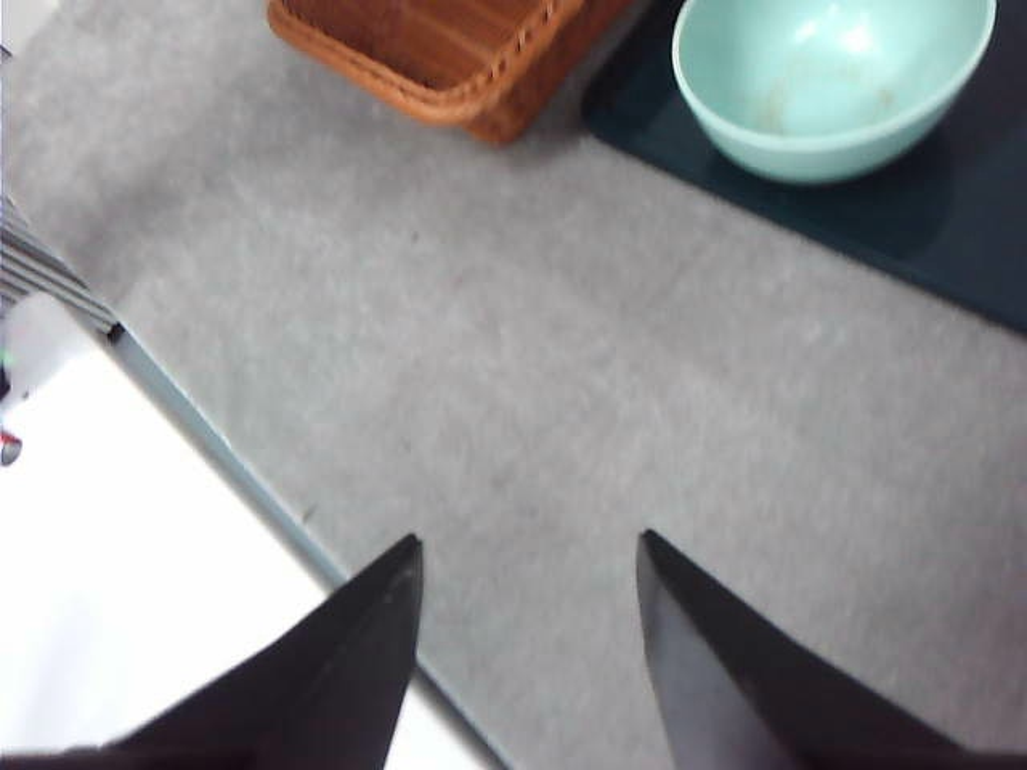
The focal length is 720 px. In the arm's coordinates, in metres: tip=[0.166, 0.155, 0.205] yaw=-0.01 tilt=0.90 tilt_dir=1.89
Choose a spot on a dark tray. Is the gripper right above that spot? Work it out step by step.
Dark tray: at (939, 217)
Spot straight below the gripper: (705, 661)
Error right in the image ≈ 0.116 m
Error up in the image ≈ 0.171 m
Image right, in the arm's axes = (cos(yaw), sin(yaw)) = (cos(-0.01), sin(-0.01)) = (1.000, -0.010)
Image up, in the arm's axes = (-sin(yaw), cos(yaw)) = (0.010, 1.000)
Move = error right × image right + error up × image up = 0.116 × (1.000, -0.010) + 0.171 × (0.010, 1.000) = (0.118, 0.170) m
Target = tip + move = (0.166, 0.155) + (0.118, 0.170) = (0.284, 0.325) m
Length of the move = √(0.118² + 0.170²) = 0.207 m
Lined up (within 0.02 m)? 0.207 ≥ 0.02, so no
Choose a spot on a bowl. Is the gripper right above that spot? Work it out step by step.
Bowl: at (811, 92)
Spot straight below the gripper: (705, 661)
Error right in the image ≈ 0.078 m
Error up in the image ≈ 0.251 m
Image right, in the arm's axes = (cos(yaw), sin(yaw)) = (cos(-0.01), sin(-0.01)) = (1.000, -0.010)
Image up, in the arm's axes = (-sin(yaw), cos(yaw)) = (0.010, 1.000)
Move = error right × image right + error up × image up = 0.078 × (1.000, -0.010) + 0.251 × (0.010, 1.000) = (0.081, 0.250) m
Target = tip + move = (0.166, 0.155) + (0.081, 0.250) = (0.247, 0.405) m
Length of the move = √(0.081² + 0.250²) = 0.263 m
Lined up (within 0.02 m)? 0.263 ≥ 0.02, so no
